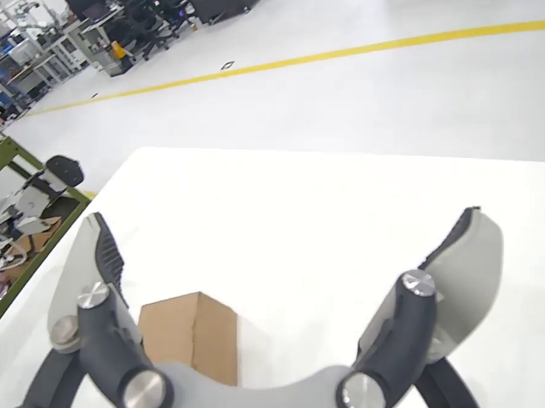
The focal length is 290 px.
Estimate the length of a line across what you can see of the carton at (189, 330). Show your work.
Actual size ≈ 11.5 cm
Opposite edges: (140, 315), (237, 346)
Size in the image = √((237 − 140)² + (346 − 315)²) = 102 px
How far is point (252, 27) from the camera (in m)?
2.880
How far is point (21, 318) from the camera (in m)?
0.537
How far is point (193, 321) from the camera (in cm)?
29.4
